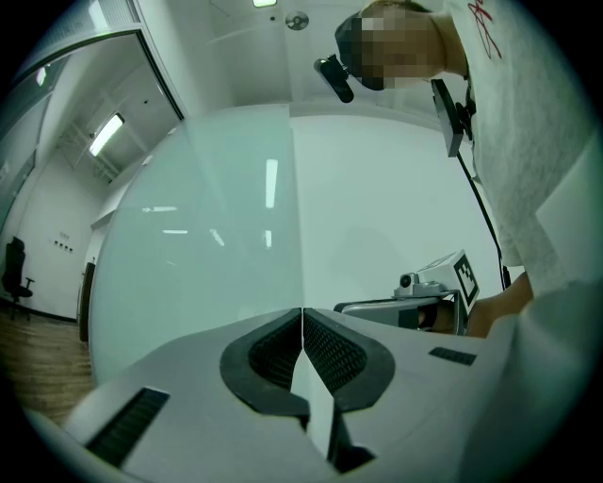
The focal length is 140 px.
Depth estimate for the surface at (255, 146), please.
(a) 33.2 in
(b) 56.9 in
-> a
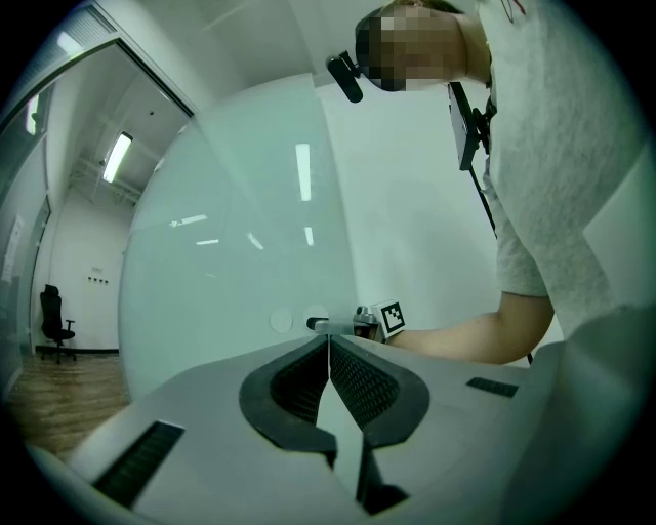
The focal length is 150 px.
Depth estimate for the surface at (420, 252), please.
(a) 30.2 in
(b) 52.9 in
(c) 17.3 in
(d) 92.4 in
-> c
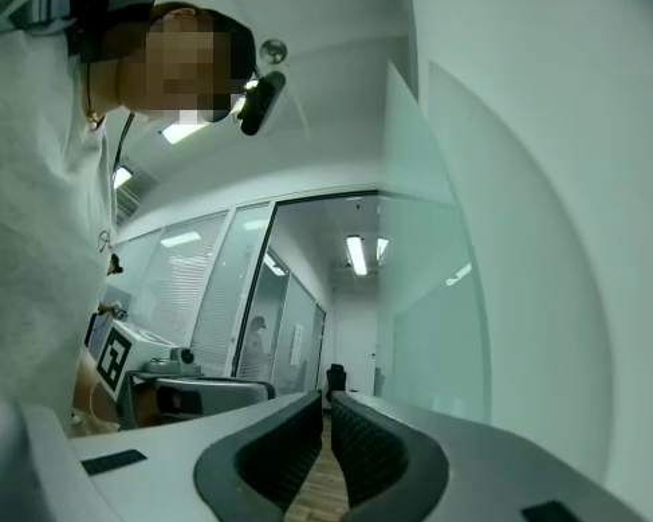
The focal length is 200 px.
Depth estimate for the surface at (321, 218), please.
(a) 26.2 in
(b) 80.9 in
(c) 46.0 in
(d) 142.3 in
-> d
